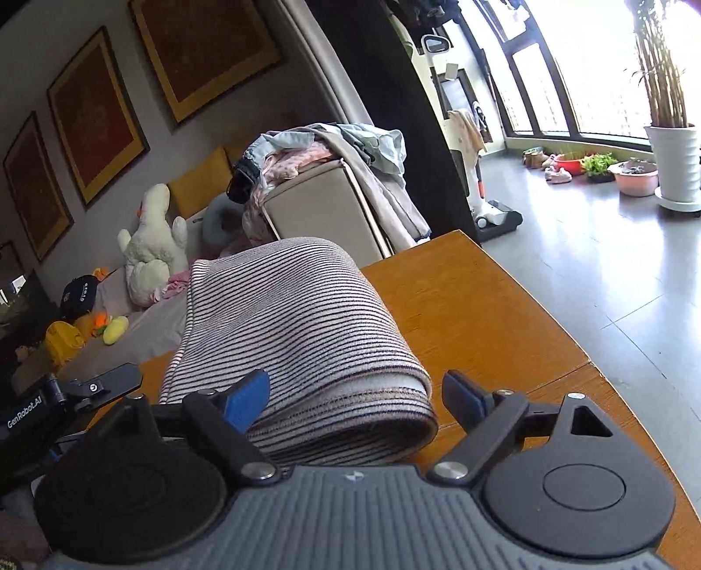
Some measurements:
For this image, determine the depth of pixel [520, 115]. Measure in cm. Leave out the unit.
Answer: 283.9
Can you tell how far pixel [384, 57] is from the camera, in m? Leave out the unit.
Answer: 1.024
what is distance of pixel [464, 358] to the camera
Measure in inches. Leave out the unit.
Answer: 7.9
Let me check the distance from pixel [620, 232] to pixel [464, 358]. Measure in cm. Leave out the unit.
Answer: 147.1
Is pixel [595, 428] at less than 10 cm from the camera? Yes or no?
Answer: Yes
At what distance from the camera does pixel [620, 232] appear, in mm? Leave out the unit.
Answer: 1090
